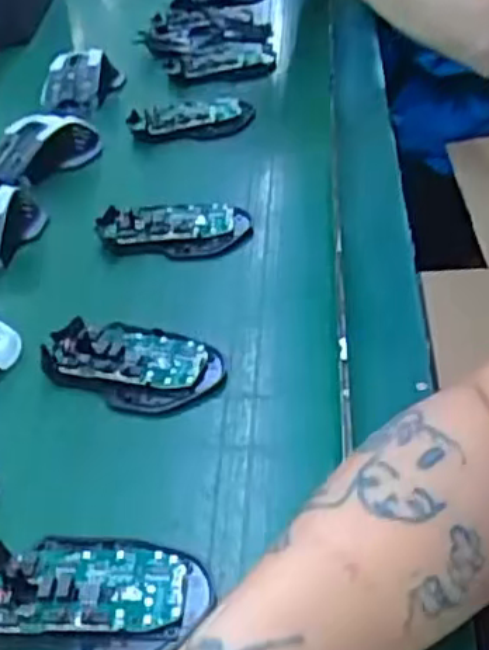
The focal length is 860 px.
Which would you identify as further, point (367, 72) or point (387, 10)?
point (367, 72)

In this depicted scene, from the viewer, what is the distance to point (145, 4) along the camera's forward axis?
1.358 m

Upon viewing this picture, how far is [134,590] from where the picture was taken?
403mm

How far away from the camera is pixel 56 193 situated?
0.767m

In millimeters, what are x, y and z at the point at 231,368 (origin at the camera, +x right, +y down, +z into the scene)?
(-8, 28, 542)

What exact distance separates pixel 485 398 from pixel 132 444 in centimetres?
22.3

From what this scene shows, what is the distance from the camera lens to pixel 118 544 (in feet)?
1.413

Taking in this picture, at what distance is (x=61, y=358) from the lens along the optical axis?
541 mm

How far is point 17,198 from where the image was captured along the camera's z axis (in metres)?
0.698

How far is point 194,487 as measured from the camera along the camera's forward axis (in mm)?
468

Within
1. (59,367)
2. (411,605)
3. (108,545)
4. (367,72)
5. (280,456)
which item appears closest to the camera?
(411,605)

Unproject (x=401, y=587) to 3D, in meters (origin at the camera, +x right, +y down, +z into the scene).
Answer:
(0.058, 0.097, 0.308)

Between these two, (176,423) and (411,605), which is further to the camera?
(176,423)

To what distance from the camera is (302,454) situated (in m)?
0.481

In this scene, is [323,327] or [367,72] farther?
[367,72]

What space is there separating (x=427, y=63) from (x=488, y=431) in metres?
0.772

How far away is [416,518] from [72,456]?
0.805 feet

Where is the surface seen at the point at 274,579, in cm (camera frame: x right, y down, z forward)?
(1.1, 9.2, 30.3)

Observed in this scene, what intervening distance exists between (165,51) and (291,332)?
52.6 centimetres

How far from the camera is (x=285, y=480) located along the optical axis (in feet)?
1.525

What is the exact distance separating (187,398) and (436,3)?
52.0cm

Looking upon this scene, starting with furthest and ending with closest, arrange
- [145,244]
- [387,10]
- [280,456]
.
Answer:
[387,10] > [145,244] > [280,456]

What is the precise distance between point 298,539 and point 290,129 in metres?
0.703
